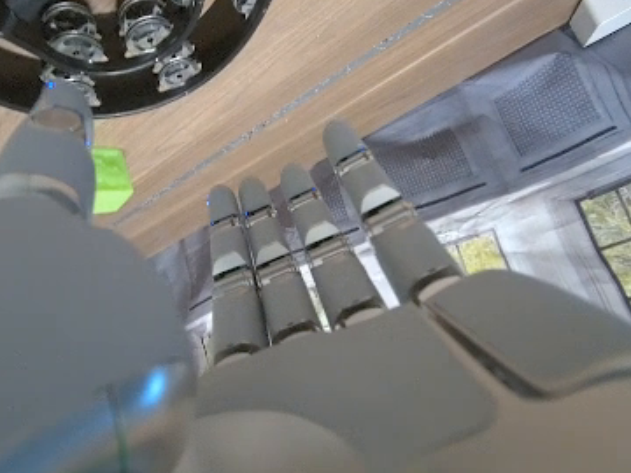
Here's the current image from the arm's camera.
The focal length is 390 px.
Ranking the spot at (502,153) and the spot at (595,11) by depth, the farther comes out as the spot at (502,153).
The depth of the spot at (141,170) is 0.504 m.
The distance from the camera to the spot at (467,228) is 0.680 m.
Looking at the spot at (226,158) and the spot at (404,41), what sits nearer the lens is the spot at (404,41).
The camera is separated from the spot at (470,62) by 0.660 m.
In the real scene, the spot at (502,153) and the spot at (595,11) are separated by 0.193 m, point to point.
